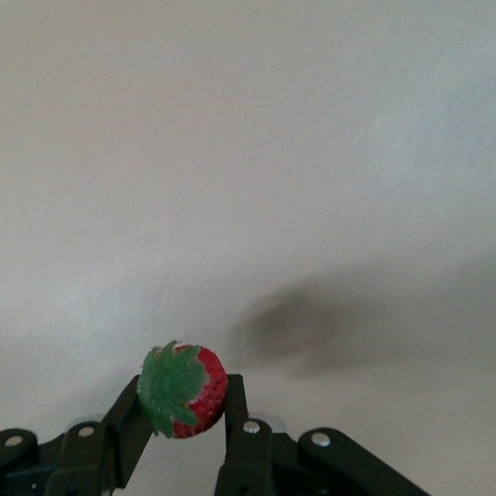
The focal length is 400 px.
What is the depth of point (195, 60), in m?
0.187
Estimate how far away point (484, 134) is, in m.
0.154
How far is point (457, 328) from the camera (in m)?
0.161
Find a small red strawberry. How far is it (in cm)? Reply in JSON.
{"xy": [183, 381], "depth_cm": 13.1}
